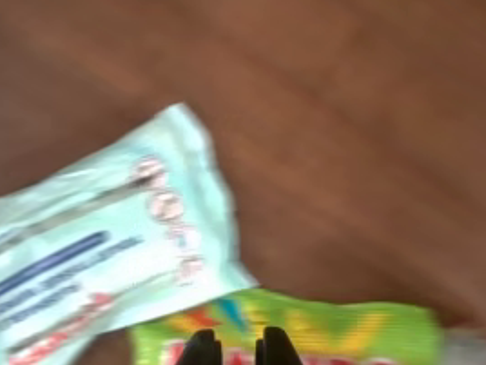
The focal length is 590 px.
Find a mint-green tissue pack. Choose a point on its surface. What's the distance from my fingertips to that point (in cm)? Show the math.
Where the fingertips would meet: at (236, 361), depth ≈ 9.5 cm
Mint-green tissue pack: at (98, 251), depth ≈ 23.3 cm
Ahead = object depth - fingertip depth = 23.3 - 9.5 = 13.8 cm
Right of the fingertips ≈ -5.6 cm
Down from the fingertips ≈ 0.5 cm
Distance = √(ahead² + right² + down²) = √(13.8² + (-5.6)² + 0.5²) = 14.9 cm
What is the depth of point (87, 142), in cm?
26.1
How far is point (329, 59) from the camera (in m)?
0.297
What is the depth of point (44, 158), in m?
0.255
